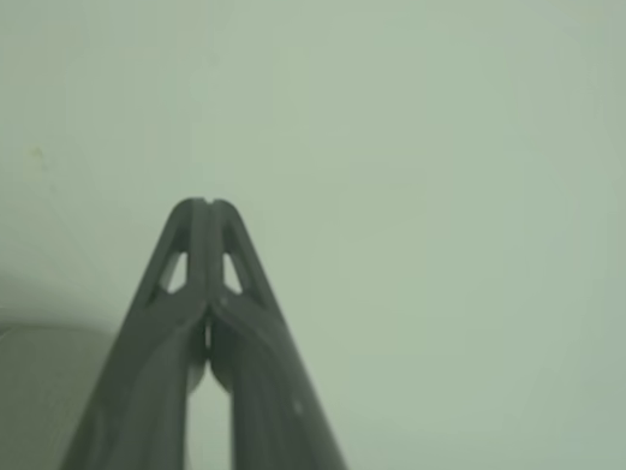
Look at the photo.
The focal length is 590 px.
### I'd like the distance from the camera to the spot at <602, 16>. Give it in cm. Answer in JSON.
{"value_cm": 49.7}

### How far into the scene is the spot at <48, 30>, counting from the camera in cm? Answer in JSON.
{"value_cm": 52.6}

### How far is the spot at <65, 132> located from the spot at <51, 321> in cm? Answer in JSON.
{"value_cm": 27.7}

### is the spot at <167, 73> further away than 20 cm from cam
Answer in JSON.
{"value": true}

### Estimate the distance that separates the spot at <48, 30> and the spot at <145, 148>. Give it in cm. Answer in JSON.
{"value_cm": 15.5}

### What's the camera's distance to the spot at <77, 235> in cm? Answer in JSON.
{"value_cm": 66.2}

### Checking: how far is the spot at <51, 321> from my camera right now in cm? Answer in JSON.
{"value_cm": 72.8}

